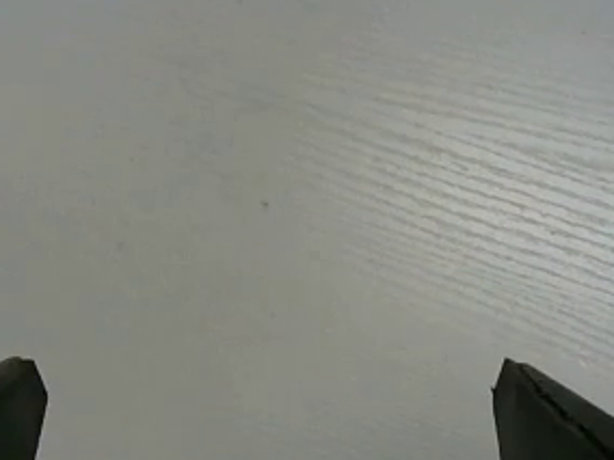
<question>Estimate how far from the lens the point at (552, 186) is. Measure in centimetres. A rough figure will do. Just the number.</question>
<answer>32</answer>
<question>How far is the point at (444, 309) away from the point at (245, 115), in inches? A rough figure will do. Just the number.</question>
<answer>5</answer>
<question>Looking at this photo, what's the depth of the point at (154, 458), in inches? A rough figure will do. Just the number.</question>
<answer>14</answer>
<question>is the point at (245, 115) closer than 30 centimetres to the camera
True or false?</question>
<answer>False.</answer>
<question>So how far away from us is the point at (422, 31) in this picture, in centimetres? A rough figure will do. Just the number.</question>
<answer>35</answer>
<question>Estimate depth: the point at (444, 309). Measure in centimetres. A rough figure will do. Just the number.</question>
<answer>33</answer>
